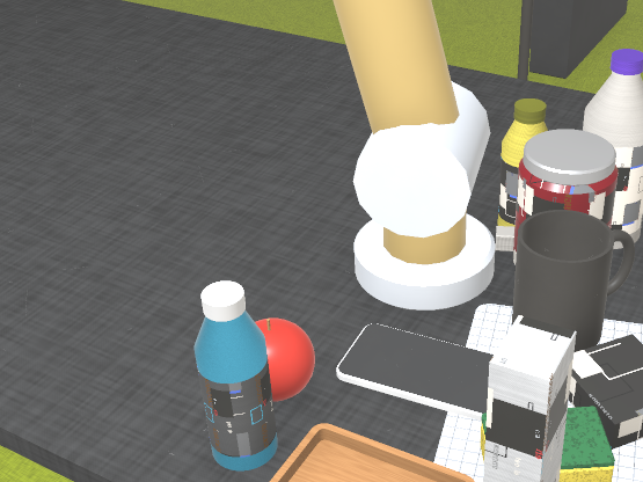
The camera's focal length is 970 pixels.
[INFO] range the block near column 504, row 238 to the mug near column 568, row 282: 0.177 meters
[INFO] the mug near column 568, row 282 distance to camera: 0.778 meters
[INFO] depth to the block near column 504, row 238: 0.950 meters
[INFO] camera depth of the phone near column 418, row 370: 0.809 meters
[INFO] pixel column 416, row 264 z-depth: 0.890 meters
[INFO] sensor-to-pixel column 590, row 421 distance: 0.712 meters
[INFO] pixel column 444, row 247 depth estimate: 0.882 meters
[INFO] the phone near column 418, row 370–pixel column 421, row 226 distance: 0.127 meters
